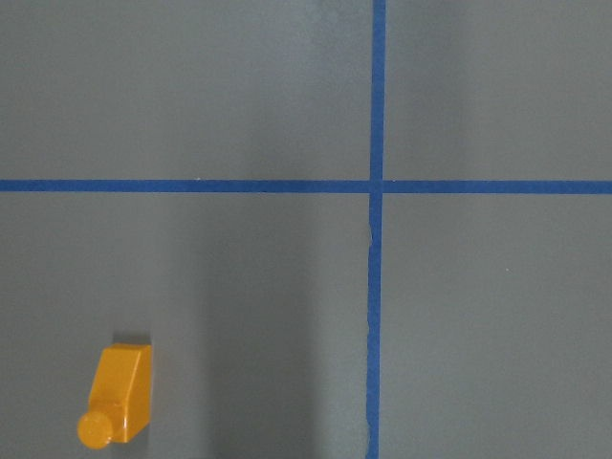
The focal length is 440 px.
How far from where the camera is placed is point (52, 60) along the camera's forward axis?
367 mm

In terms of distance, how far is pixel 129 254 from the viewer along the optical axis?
0.361 m

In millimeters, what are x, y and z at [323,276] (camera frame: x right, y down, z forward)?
(13, 38, 347)

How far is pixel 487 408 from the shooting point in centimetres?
33.6

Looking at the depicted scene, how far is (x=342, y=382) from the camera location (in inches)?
13.59

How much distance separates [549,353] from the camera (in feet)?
1.091

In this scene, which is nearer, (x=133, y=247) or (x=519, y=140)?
(x=519, y=140)

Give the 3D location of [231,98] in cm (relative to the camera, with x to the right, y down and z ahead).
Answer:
(-6.0, -10.4, 35.4)

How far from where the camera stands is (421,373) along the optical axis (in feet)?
1.117

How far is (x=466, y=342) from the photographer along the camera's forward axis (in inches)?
13.29

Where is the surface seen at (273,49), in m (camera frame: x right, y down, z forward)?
(-0.026, -0.142, 0.351)

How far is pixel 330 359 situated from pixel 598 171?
0.811 ft

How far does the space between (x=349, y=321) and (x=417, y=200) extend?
0.108 m

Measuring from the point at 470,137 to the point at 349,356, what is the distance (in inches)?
7.60

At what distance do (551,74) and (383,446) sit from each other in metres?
0.312

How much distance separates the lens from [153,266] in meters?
0.359

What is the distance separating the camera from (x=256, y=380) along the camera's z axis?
351mm

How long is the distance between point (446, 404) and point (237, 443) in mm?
166

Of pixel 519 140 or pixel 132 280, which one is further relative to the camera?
pixel 132 280

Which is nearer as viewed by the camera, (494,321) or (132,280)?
(494,321)

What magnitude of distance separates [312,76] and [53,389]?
1.093ft
